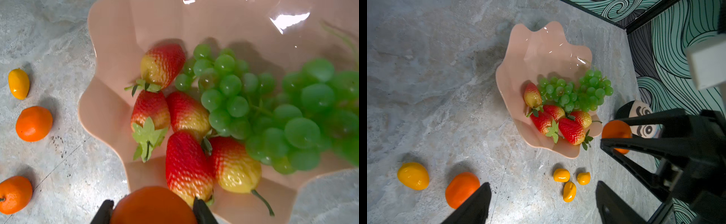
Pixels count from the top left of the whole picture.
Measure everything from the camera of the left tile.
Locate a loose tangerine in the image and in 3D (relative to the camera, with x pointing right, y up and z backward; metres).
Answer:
(33, 123), at (-0.179, -0.014, -0.207)

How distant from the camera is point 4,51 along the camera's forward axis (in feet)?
0.79

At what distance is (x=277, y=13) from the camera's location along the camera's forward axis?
204 mm

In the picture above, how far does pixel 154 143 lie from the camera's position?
179mm

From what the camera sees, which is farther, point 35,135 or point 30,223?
point 30,223

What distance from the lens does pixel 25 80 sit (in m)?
0.23

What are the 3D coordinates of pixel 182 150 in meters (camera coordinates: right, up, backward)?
(0.001, -0.032, -0.174)

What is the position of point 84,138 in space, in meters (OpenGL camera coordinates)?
(-0.125, -0.032, -0.234)

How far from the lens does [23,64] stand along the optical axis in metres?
0.24

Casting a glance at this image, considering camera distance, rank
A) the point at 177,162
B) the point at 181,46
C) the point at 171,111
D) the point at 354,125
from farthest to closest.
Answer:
the point at 181,46, the point at 171,111, the point at 177,162, the point at 354,125

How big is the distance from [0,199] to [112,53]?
21.2 centimetres

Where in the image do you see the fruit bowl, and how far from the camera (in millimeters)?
(283, 18), 203 millimeters

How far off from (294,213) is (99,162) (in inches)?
8.84

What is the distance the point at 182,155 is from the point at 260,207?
0.236 feet

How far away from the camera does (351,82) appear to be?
0.462 feet

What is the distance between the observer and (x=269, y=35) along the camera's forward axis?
0.696 ft

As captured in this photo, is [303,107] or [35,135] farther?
[35,135]

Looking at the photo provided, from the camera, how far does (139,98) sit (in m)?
0.19

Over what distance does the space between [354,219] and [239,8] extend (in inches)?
9.24
